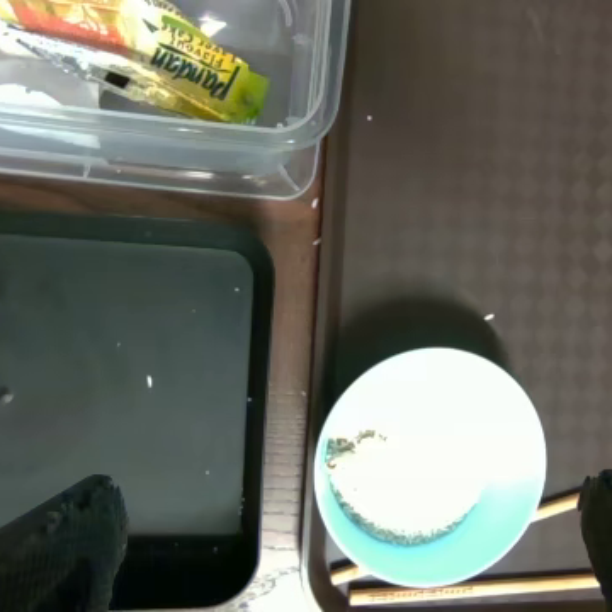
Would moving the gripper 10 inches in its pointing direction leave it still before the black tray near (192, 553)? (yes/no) No
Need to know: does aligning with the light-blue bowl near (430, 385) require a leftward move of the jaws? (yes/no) No
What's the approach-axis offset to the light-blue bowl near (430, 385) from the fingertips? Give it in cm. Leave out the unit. 18.5
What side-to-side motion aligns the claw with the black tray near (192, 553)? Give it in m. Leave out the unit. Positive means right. -0.085
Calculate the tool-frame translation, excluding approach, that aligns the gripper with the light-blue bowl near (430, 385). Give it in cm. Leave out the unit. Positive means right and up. [4.5, -10.1]
